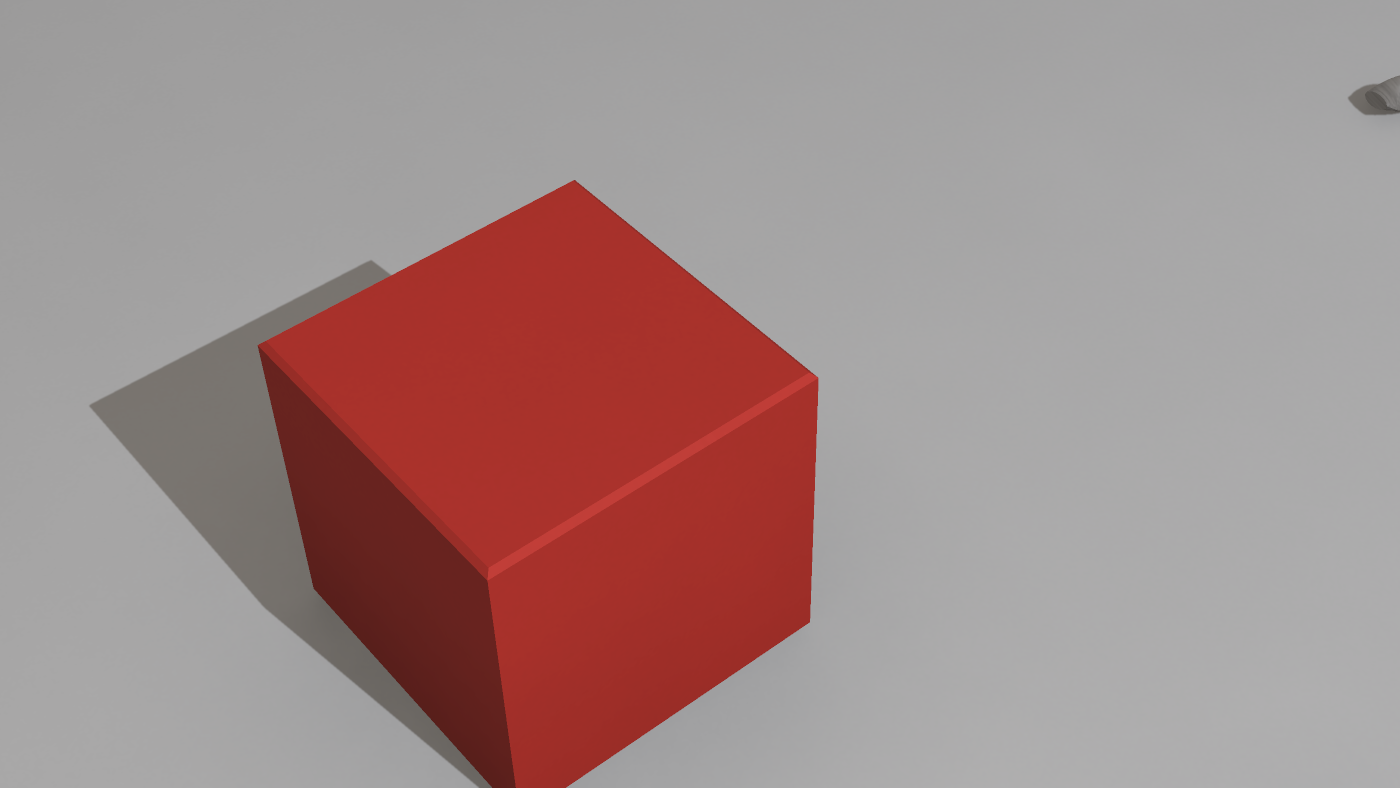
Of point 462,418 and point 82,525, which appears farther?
point 82,525

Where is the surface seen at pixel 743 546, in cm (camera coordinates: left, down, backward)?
(-0.6, 2.0, -27.9)

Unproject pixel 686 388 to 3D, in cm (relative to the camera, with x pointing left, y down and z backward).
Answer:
(0.2, -0.1, -26.6)

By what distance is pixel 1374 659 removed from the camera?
29.8 centimetres

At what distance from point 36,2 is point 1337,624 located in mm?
273

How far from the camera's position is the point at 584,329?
273mm

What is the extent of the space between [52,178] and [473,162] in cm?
7.5

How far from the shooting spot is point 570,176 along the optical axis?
1.233ft

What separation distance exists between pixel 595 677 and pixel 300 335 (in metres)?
0.059

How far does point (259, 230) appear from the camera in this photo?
0.367m

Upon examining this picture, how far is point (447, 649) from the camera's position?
27.1 centimetres

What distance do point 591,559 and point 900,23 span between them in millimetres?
183

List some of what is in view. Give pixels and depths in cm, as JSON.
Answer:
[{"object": "cube", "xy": [550, 484], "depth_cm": 25.4}]

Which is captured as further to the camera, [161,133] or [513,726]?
[161,133]

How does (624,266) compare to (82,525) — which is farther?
(82,525)

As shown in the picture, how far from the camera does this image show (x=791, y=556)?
0.948 ft

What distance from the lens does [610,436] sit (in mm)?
260

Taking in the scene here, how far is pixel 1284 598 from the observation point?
0.306 m
